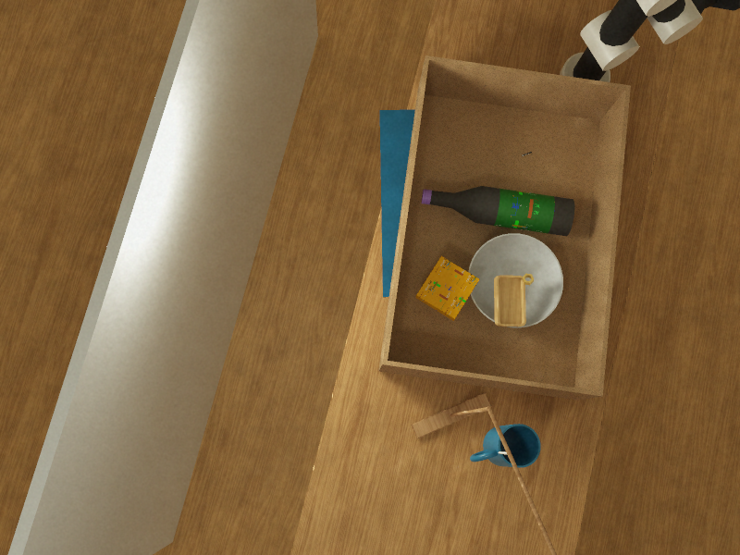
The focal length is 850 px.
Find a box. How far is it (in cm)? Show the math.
Position in the image: (447, 288)
Edge pixels: (434, 308), (460, 267)
Size in the image = √((460 − 434)² + (308 − 267)²) = 49 px
Real size ≈ 9.6 cm
Depth = focal length × real size ÷ size in the image = 850 × 9.6 ÷ 49 = 166.5 cm
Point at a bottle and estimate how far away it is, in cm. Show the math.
Position in the image: (508, 208)
Edge pixels: (422, 196), (573, 218)
Size in the image = √((573 − 422)² + (218 − 196)²) = 153 px
Real size ≈ 30.2 cm
Depth = focal length × real size ÷ size in the image = 850 × 30.2 ÷ 153 = 167.8 cm
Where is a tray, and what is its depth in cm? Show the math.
Position in the image: (510, 301)
Edge pixels: (510, 276), (510, 326)
Size in the image = 326 − 276 = 50 px
Real size ≈ 9.8 cm
Depth = focal length × real size ÷ size in the image = 850 × 9.8 ÷ 50 = 166.6 cm
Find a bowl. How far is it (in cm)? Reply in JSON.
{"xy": [518, 263], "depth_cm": 172.7}
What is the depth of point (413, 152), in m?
1.594
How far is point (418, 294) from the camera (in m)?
1.637
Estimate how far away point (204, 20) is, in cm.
141.5
